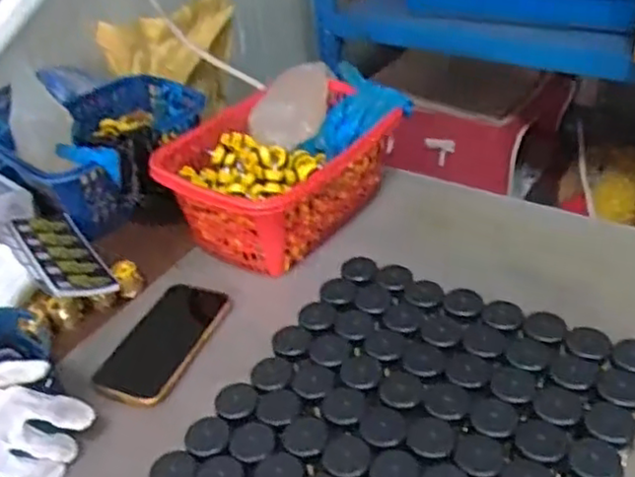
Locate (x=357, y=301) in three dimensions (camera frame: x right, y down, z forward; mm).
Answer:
(35, 55, 600)

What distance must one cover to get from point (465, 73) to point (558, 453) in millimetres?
1381

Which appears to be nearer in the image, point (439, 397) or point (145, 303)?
point (439, 397)

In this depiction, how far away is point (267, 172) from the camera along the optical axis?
0.721m

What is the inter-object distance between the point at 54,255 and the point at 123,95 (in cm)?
30.3

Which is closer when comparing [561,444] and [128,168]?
[561,444]

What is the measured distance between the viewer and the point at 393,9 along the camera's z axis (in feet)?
4.787

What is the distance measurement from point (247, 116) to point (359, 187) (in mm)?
167

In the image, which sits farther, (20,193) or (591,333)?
(20,193)

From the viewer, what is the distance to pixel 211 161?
75.5 centimetres

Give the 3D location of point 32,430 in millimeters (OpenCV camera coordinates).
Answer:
(-222, 149, 529)

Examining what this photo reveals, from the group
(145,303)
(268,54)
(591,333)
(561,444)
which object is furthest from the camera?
(268,54)

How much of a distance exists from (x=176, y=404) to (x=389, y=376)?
0.666 feet

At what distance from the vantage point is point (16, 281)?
68.0cm

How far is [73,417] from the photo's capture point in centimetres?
54.7

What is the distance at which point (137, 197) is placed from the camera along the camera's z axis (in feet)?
2.534

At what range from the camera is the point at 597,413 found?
1.603 feet

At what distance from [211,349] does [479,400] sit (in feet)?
0.876

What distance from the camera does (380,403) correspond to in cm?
51.3

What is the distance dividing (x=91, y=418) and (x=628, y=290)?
1.663 ft

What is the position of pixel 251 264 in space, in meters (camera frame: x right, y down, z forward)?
(-0.070, 0.028, 0.730)

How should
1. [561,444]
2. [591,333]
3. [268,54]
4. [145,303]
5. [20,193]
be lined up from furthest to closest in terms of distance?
[268,54] → [20,193] → [145,303] → [591,333] → [561,444]

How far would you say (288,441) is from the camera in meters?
0.493
